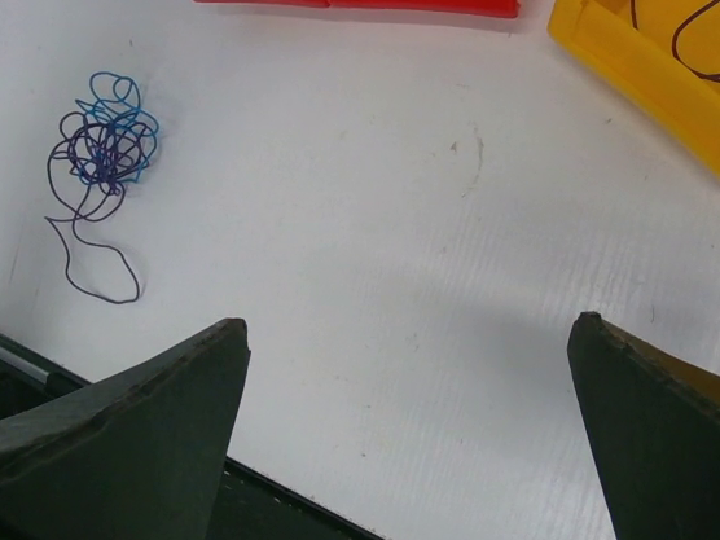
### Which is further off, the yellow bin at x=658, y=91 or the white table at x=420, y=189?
the white table

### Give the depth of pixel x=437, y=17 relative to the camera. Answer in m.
0.331 meters

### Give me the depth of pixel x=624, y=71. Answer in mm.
246 millimeters

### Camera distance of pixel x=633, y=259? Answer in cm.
27.0 centimeters

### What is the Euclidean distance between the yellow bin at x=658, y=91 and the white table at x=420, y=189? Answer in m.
0.140 meters

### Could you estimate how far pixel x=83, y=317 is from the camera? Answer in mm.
473 millimeters

